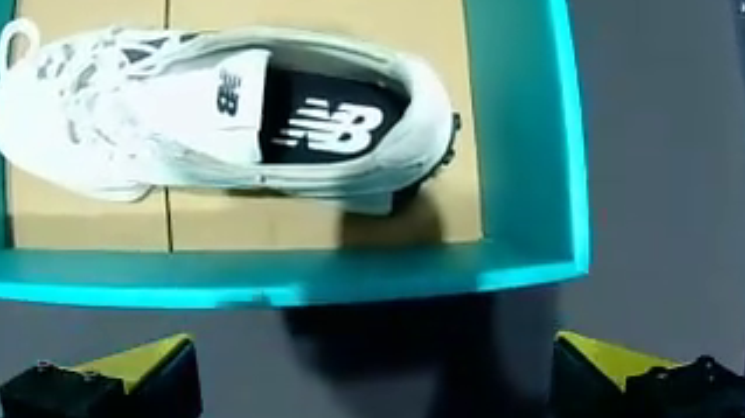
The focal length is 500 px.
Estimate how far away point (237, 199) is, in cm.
31.6
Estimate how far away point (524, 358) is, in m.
0.330
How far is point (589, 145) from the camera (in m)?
0.344
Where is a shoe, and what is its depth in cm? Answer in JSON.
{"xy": [113, 113], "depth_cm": 23.0}
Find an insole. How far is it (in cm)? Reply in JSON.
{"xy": [314, 117], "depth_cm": 27.9}
